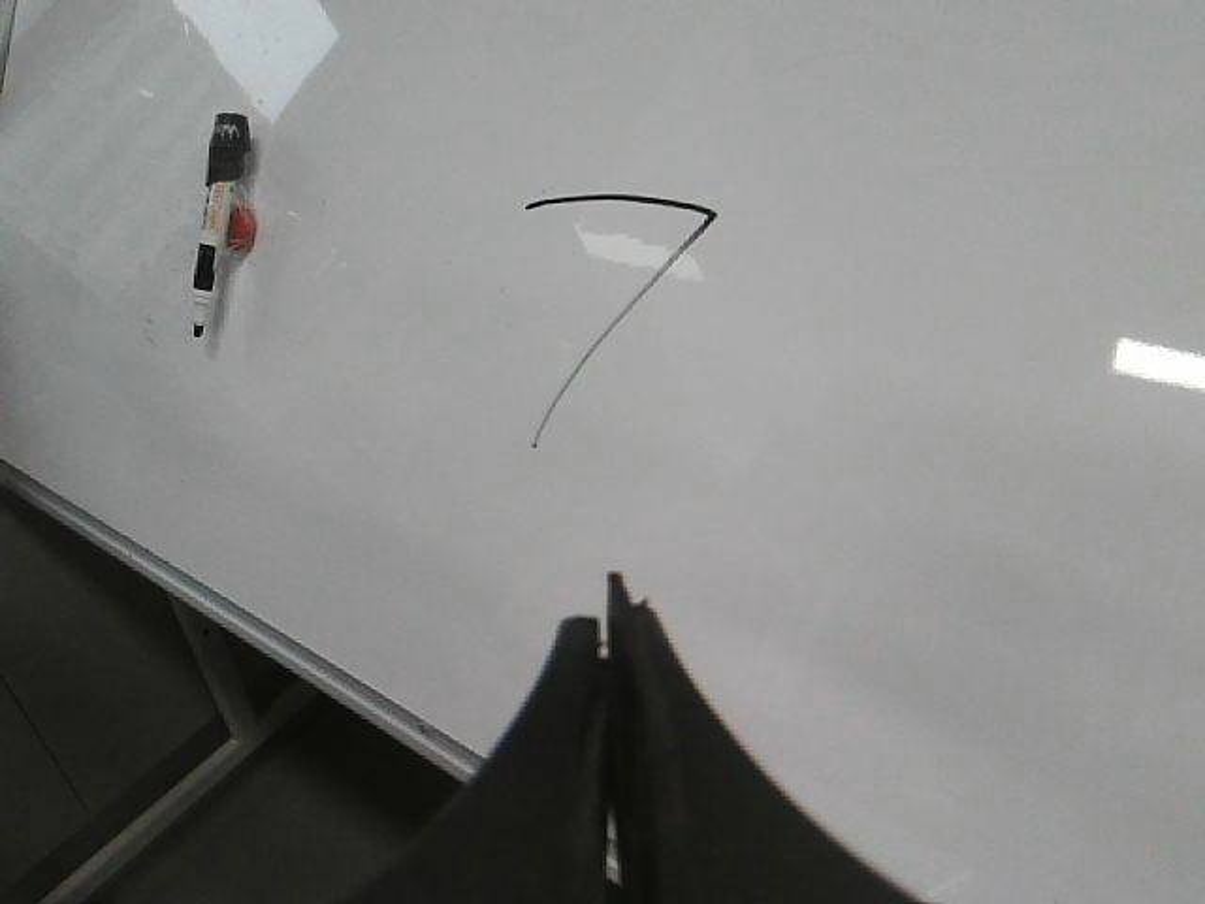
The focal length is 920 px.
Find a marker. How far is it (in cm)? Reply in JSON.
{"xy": [232, 132], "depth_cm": 57.4}
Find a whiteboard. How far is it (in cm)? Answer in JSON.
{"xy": [885, 443], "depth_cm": 38.6}
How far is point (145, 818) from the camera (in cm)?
115.6
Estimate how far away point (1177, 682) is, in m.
0.33
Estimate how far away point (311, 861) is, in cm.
117.3
